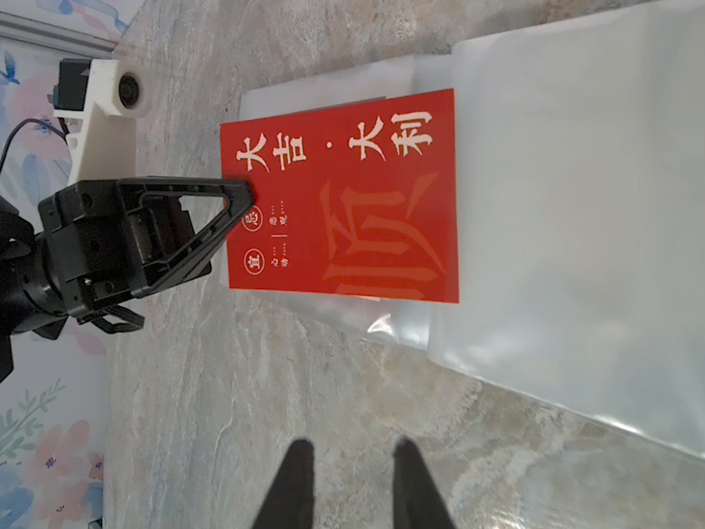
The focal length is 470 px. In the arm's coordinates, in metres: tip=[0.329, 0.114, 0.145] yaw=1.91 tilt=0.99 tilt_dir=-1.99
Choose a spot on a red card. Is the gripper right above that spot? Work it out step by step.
Red card: pixel (346, 226)
Spot straight below the gripper: (606, 377)
Offset right in the image ≈ -0.117 m
Offset up in the image ≈ 0.058 m
Image right, in the arm's axes = (cos(yaw), sin(yaw)) = (cos(1.91), sin(1.91)) = (-0.333, 0.943)
Image up, in the arm's axes = (-sin(yaw), cos(yaw)) = (-0.943, -0.333)
Move = offset right · image right + offset up · image up = -0.117 · (-0.333, 0.943) + 0.058 · (-0.943, -0.333) = (-0.016, -0.130) m
Target = tip + move = (0.329, 0.114) + (-0.016, -0.130) = (0.313, -0.016) m
Length of the move = √((-0.016)² + (-0.130)²) = 0.131 m
Lined up (within 0.02 m)? 0.131 ≥ 0.02, so no
